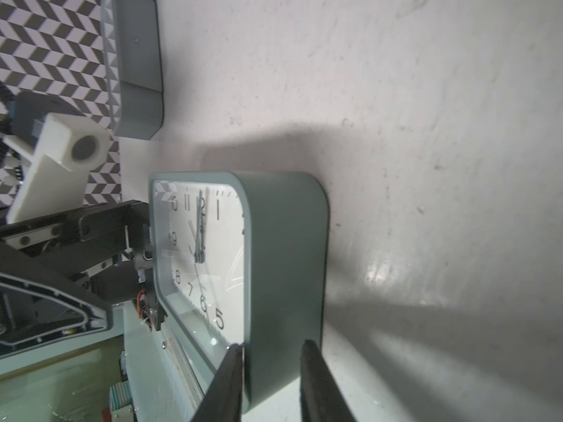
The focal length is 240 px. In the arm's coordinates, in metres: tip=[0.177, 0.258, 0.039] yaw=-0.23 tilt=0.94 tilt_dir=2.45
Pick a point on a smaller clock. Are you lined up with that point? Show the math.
Smaller clock: pixel (255, 287)
Going straight down, the gripper lands at: (252, 350)
Error right in the image: about 0.004 m
Error up in the image: about 0.027 m
Image right, in the arm's axes = (cos(yaw), sin(yaw)) = (cos(-0.23), sin(-0.23)) = (0.974, -0.228)
Image up, in the arm's axes = (-sin(yaw), cos(yaw)) = (0.228, 0.974)
Move = error right * image right + error up * image up = 0.004 * (0.974, -0.228) + 0.027 * (0.228, 0.974) = (0.010, 0.025) m
Goal = tip + move = (0.177, 0.258) + (0.010, 0.025) = (0.187, 0.283) m
Distance to move = sqrt(0.010^2 + 0.025^2) = 0.027 m
Lined up (within 0.02 m)? 0.027 >= 0.02, so no
